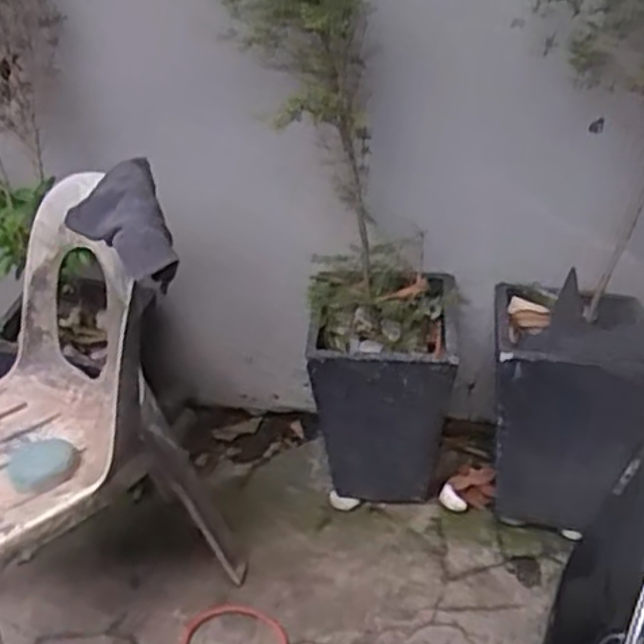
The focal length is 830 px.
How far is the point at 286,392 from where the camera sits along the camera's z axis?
207.0 centimetres

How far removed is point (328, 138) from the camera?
1498 millimetres

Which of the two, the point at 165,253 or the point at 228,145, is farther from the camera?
the point at 228,145

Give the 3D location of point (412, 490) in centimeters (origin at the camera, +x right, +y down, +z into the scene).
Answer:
(21.2, 39.4, 198.4)

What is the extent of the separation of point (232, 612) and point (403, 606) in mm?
334

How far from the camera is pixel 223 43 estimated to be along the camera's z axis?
1.50 m

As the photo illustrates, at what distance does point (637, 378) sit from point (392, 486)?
70.4 cm

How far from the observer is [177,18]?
154.1 cm

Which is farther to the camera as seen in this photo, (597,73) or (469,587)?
(469,587)

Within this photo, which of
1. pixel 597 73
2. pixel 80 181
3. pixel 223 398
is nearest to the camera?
pixel 597 73

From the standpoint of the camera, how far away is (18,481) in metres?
1.42

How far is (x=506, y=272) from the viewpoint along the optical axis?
5.977 ft

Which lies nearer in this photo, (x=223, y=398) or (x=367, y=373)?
(x=367, y=373)

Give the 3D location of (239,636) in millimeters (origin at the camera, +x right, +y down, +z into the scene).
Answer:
(-157, 595, 1620)

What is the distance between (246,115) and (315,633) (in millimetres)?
992

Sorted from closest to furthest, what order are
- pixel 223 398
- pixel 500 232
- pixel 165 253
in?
pixel 165 253
pixel 500 232
pixel 223 398

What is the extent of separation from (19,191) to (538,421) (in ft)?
3.92

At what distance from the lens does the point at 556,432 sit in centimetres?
166.5

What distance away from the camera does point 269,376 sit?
6.676 ft

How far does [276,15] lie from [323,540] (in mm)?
1072

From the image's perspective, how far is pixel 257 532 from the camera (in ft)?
6.05

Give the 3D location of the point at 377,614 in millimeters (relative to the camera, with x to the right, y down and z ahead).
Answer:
(107, 568, 1660)

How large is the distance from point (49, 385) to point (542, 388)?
3.190ft
